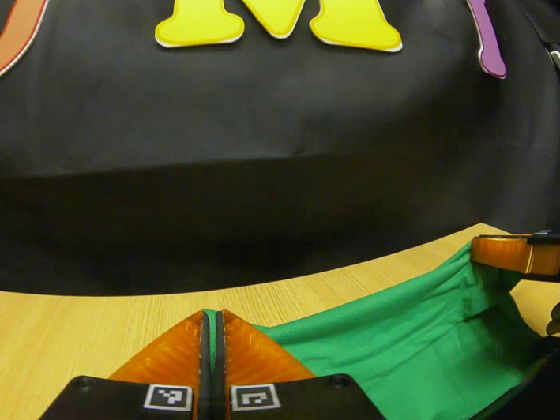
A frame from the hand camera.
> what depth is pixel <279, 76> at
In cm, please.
23.5cm.
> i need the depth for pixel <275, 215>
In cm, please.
31.3cm.
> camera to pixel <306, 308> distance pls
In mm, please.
264mm.
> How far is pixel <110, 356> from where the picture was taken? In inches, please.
6.3in.
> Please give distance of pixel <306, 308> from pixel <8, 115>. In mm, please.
434mm.
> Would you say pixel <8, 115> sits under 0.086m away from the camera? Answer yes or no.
No.
